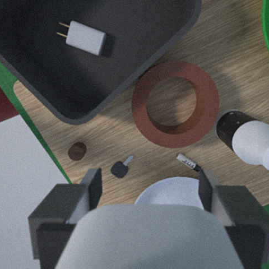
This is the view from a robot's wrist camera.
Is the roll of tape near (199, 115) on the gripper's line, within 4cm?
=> No
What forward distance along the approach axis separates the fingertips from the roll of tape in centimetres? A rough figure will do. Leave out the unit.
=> 18
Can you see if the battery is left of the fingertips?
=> No
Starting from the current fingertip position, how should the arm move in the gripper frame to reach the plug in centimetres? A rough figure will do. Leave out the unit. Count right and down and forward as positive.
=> [-9, -11, +19]
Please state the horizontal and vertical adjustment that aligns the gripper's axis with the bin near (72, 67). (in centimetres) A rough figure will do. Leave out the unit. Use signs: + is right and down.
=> [-11, -8]
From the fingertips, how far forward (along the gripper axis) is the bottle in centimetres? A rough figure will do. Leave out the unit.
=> 11
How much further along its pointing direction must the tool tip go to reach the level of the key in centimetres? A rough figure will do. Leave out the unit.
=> 21
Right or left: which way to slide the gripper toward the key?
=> left
